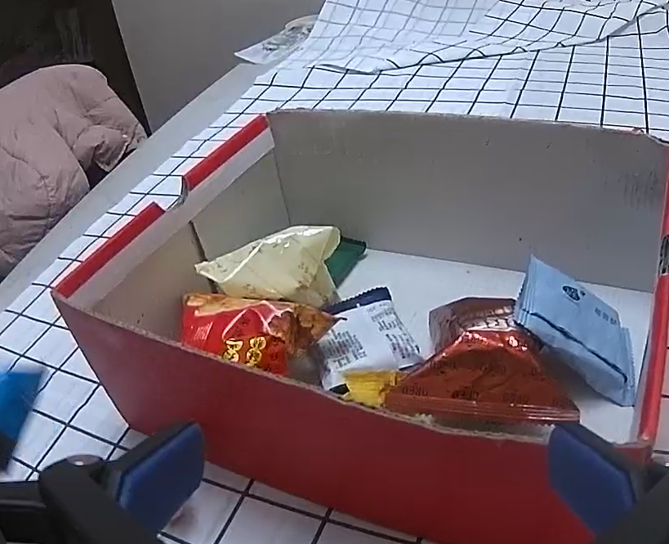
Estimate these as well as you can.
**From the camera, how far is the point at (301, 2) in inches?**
46.0

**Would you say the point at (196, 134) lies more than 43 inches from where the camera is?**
nope

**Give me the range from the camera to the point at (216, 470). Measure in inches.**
12.6

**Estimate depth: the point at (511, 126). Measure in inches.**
13.6

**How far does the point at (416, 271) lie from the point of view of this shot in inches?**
16.7

